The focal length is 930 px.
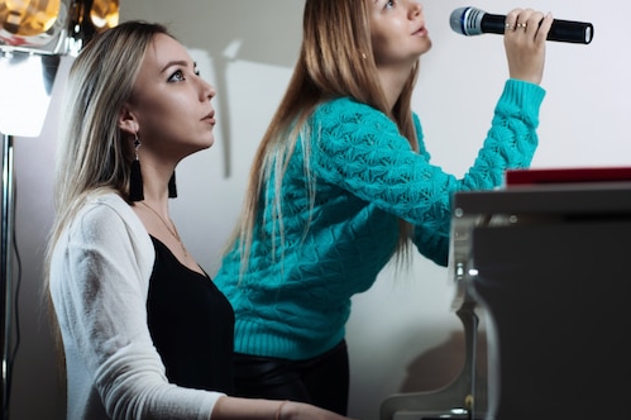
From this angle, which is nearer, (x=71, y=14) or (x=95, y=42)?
(x=95, y=42)

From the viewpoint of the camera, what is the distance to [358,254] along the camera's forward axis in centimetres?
182

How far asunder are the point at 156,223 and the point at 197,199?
1.09 metres

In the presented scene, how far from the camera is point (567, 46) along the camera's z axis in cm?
242

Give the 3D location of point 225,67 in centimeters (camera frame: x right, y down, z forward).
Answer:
(-24, -39, 252)

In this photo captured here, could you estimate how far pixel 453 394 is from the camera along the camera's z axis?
1.99m

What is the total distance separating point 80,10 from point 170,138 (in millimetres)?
800

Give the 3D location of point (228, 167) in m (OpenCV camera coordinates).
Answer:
(-0.24, -0.12, 2.53)

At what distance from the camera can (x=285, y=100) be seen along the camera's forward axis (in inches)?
75.3

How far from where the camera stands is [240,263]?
72.8 inches

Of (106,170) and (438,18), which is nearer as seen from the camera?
(106,170)

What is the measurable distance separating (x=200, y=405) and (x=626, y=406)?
1.71 feet

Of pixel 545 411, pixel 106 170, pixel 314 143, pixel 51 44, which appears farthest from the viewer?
pixel 51 44

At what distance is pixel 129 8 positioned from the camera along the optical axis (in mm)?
2568

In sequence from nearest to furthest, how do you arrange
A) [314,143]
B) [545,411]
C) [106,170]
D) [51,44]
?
[545,411]
[106,170]
[314,143]
[51,44]

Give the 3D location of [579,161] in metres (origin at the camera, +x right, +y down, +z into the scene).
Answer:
(0.68, -0.13, 2.41)

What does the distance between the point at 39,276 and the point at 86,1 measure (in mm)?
791

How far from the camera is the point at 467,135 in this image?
2.43m

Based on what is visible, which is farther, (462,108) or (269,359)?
(462,108)

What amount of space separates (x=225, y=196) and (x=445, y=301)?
653 millimetres

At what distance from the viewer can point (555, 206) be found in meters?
0.74

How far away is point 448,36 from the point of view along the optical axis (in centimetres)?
245

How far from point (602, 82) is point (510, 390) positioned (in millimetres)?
1822
